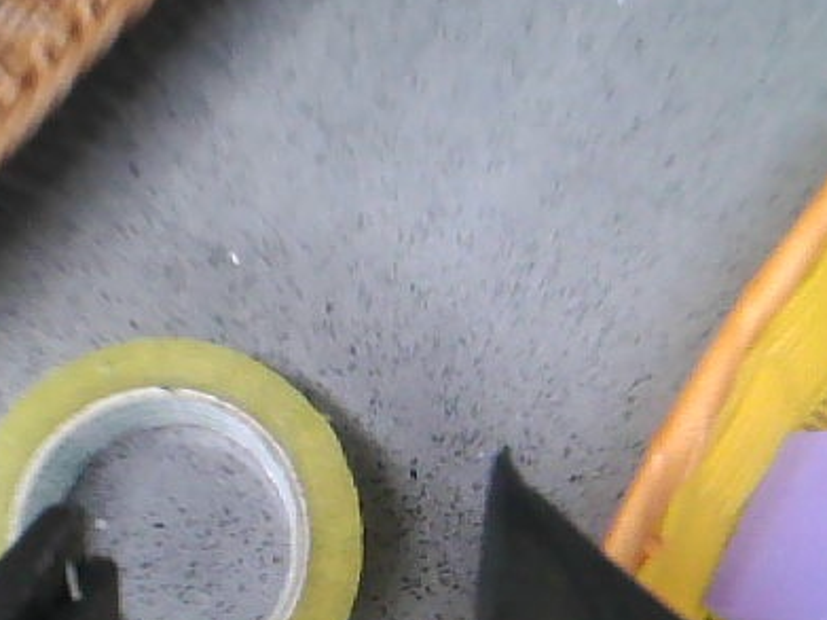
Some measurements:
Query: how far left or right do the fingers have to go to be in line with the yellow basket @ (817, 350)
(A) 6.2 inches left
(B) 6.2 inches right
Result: (B) 6.2 inches right
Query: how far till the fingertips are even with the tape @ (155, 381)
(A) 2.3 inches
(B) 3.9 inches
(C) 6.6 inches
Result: (C) 6.6 inches
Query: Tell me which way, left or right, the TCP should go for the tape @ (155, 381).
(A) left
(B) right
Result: (A) left
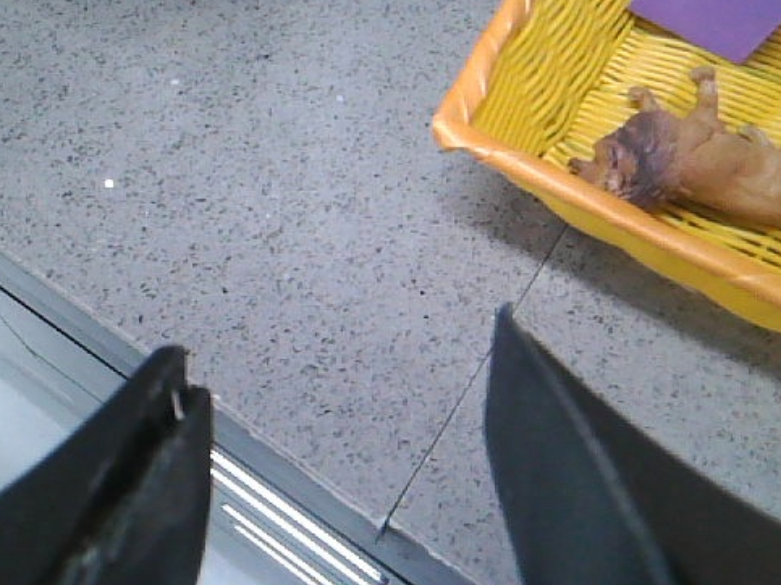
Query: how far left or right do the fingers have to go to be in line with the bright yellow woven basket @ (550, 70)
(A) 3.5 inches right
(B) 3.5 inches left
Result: (A) 3.5 inches right
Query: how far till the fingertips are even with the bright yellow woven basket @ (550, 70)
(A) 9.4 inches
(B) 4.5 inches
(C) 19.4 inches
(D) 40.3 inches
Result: (A) 9.4 inches
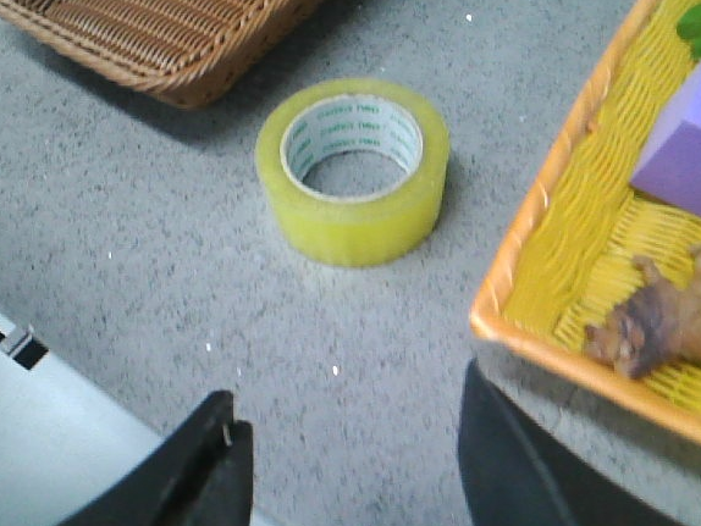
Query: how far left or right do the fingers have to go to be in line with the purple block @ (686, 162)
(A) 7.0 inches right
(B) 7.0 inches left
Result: (A) 7.0 inches right
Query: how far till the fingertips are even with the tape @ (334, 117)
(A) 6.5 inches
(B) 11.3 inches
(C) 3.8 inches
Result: (B) 11.3 inches
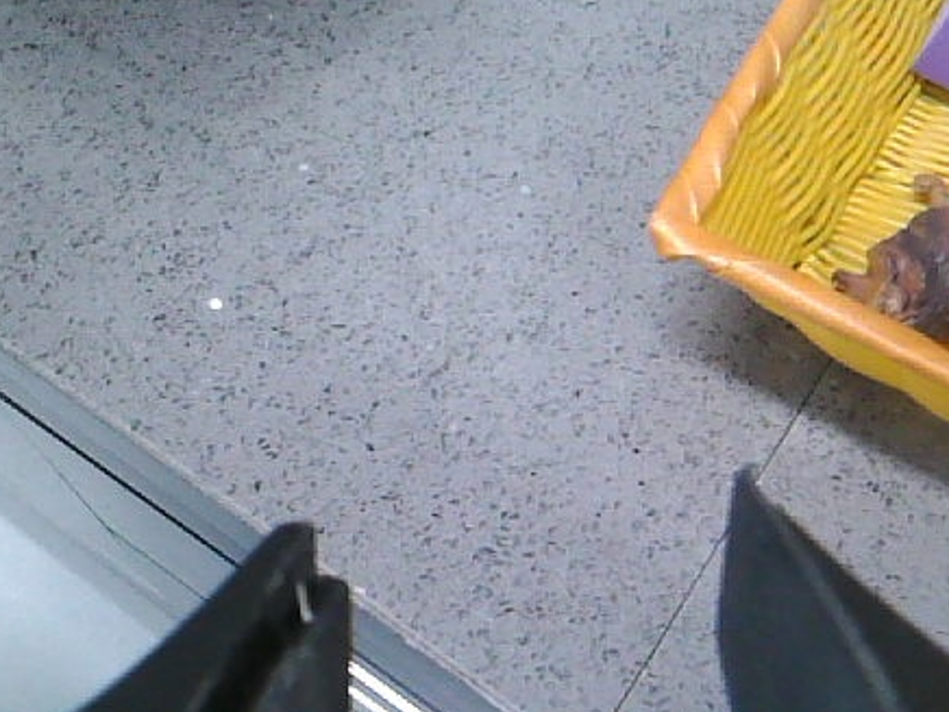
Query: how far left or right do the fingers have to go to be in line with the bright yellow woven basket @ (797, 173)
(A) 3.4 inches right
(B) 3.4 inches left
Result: (A) 3.4 inches right
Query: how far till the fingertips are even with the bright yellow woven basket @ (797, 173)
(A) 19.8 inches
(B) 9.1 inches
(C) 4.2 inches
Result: (B) 9.1 inches
